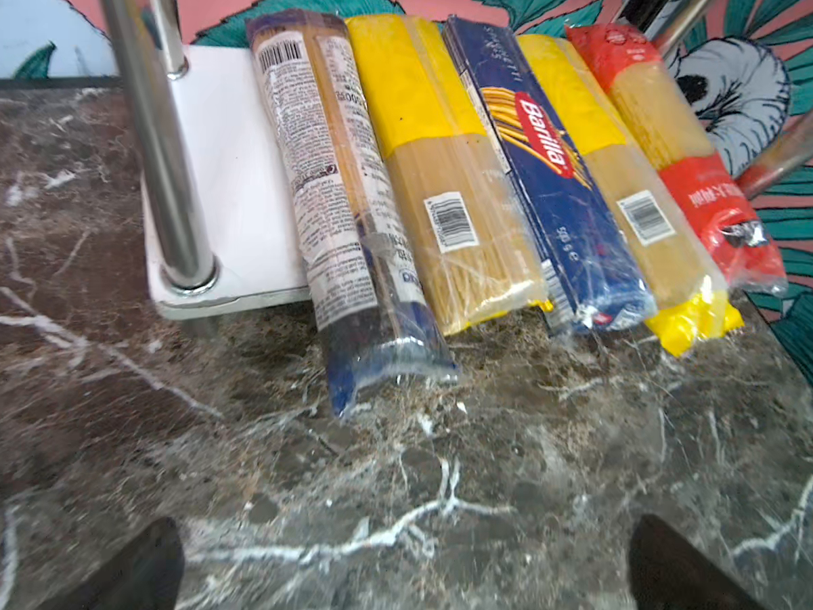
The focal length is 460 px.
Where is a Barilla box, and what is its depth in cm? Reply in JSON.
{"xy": [593, 275], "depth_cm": 28.5}
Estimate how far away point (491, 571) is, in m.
0.281
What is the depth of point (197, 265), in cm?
23.2
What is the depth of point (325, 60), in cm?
31.7
